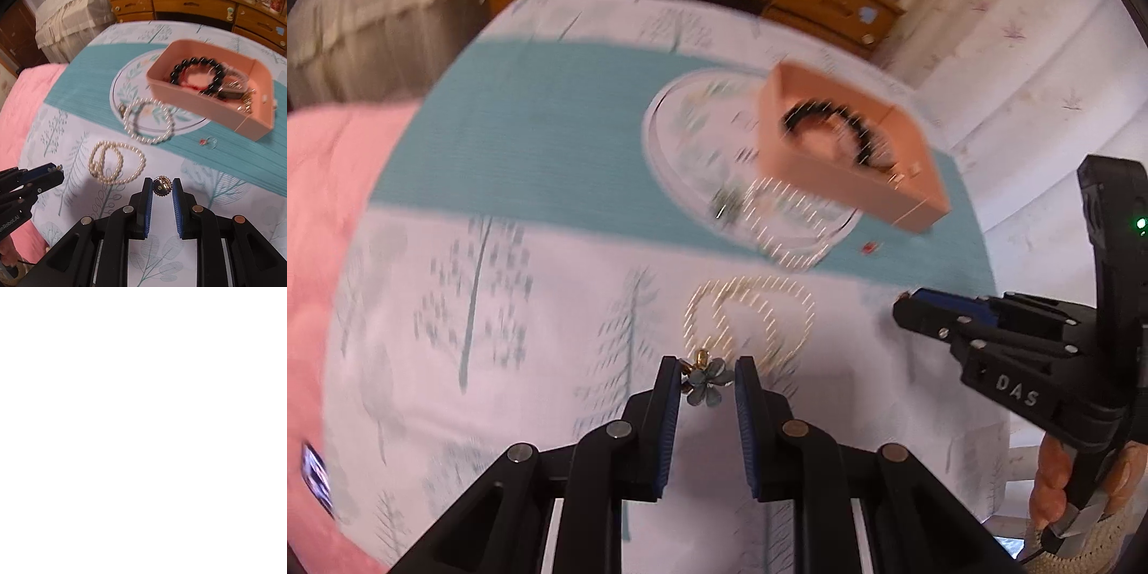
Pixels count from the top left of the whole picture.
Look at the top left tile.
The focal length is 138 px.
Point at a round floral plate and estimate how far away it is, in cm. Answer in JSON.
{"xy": [130, 84], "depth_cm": 22.3}
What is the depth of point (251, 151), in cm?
16.6
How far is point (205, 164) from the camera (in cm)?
17.1
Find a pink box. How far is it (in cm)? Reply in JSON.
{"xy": [200, 102], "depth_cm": 16.0}
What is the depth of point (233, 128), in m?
0.17
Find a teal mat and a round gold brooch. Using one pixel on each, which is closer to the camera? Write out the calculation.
Teal mat: at (256, 157), depth: about 16.3 cm
Round gold brooch: at (162, 187), depth: about 12.6 cm
Comparison: 12.6 < 16.3
Closer to the camera: round gold brooch
